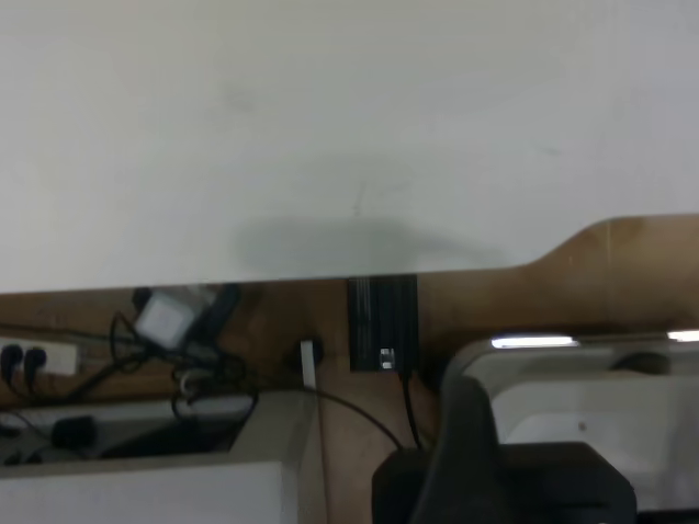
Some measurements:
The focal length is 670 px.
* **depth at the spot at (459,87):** 370mm.
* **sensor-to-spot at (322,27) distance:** 368mm.
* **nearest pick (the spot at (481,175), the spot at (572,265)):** The spot at (481,175).
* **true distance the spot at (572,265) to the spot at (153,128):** 911mm.
